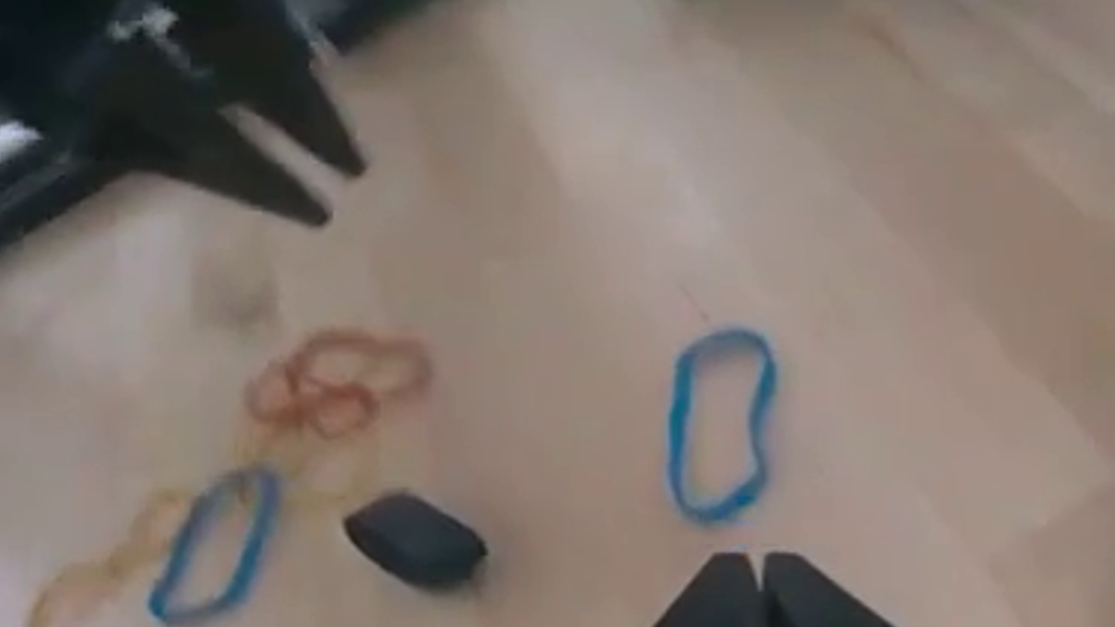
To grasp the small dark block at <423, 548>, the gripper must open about 25 mm.
